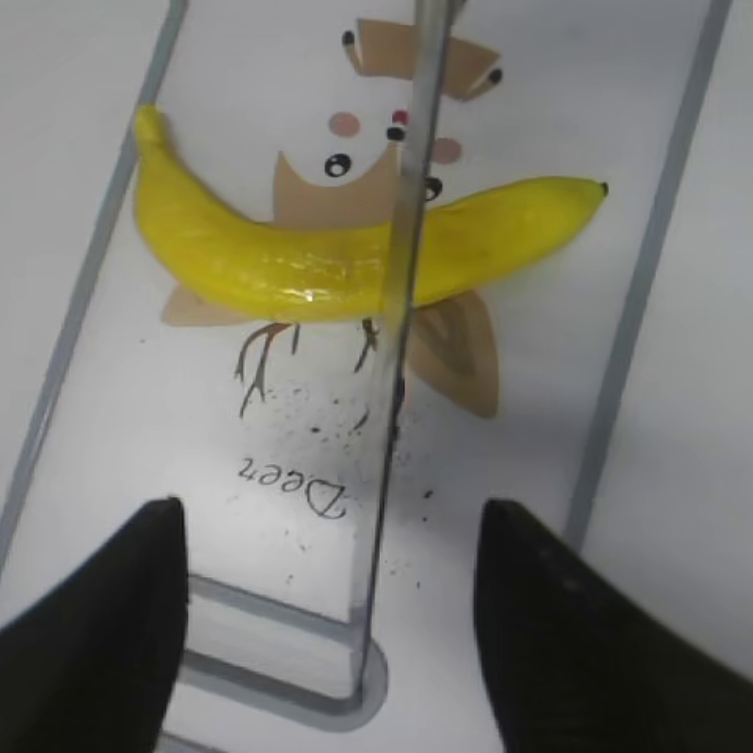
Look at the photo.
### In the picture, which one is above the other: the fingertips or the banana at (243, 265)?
The banana at (243, 265)

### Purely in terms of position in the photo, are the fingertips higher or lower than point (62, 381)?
Lower

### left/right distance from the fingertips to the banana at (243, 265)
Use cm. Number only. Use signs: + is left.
3.1

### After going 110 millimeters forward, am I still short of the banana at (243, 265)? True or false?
True

